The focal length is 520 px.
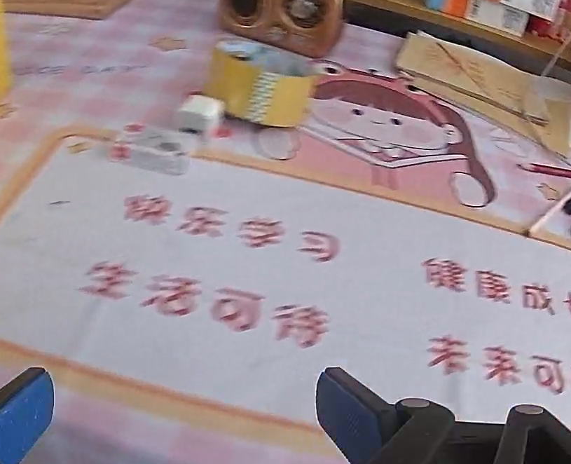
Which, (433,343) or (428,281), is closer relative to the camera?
(433,343)

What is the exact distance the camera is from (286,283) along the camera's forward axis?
1.009 feet

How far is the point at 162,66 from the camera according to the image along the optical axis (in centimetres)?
48.4

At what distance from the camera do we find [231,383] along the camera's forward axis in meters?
0.253

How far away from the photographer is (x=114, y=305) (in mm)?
271

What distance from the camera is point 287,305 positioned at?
11.64 inches

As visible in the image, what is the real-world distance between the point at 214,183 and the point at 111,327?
138mm

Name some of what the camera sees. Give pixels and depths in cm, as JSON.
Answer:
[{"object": "small white rectangular case", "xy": [156, 151], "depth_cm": 35.5}, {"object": "brown wooden retro-style speaker", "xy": [283, 7], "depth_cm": 51.7}, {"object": "small white cube", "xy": [200, 113], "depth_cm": 38.0}]

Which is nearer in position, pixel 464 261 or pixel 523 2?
pixel 464 261

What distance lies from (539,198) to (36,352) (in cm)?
41.4

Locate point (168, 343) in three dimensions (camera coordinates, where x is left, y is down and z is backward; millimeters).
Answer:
(60, 58, -262)

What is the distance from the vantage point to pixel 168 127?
0.406m

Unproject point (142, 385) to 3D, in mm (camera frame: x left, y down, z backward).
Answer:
(68, 75, -242)

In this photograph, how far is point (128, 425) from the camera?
0.225m

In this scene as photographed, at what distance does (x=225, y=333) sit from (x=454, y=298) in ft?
0.491

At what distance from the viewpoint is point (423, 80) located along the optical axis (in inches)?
21.47

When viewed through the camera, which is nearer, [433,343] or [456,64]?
[433,343]

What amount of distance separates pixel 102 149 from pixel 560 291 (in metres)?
0.358
